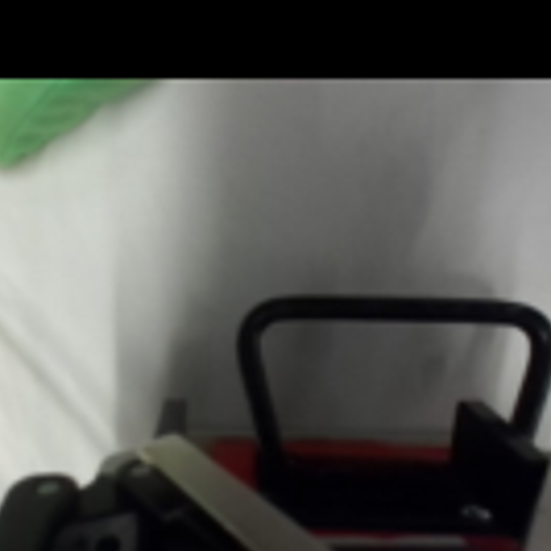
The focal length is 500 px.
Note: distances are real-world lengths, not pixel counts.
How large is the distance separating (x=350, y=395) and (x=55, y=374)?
128mm

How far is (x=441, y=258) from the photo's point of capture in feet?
0.714

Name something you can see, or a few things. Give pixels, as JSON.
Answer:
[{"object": "dark wire loop handle", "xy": [395, 316]}]

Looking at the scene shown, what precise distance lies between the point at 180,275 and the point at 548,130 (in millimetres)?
156

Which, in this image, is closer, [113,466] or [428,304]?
[113,466]

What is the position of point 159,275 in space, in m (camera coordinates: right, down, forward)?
(-0.048, 0.000, 0.207)

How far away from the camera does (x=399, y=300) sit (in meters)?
0.183

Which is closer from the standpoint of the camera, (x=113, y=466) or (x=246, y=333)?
(x=113, y=466)

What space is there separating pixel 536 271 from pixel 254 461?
0.141 m

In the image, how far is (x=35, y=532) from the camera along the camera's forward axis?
0.258ft

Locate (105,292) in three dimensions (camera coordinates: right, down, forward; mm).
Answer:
(-71, 7, 205)

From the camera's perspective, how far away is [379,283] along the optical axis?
216 mm

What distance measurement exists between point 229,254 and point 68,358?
82 millimetres

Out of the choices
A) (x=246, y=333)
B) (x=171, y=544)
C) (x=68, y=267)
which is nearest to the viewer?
(x=171, y=544)

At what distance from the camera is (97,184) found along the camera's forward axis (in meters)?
0.203

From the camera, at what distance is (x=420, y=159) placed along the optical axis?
0.704ft

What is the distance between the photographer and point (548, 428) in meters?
0.225

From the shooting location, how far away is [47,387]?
8.03 inches
